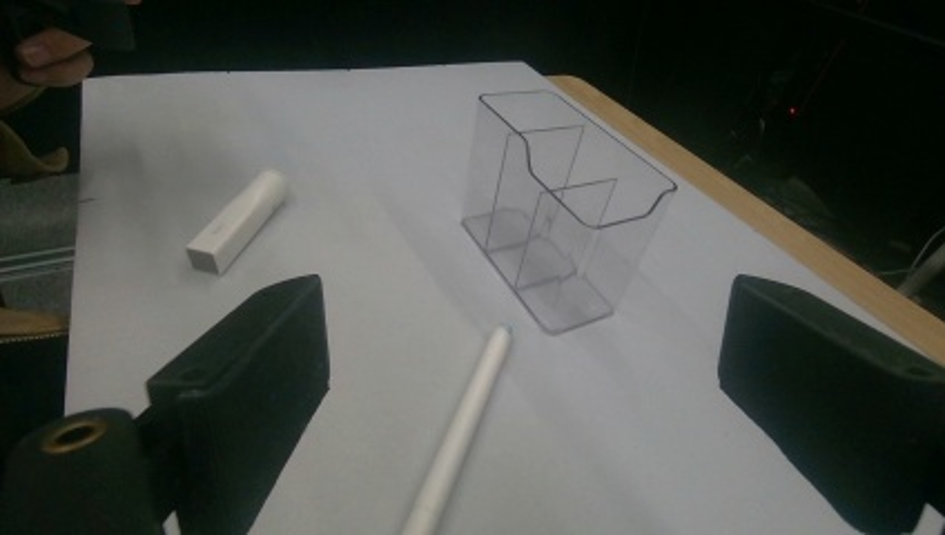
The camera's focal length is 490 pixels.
* **object width the white marker at pixel (223, 237) (inches):** 0.9
* **the white marker at pixel (223, 237) camera range (inches):** 11.7
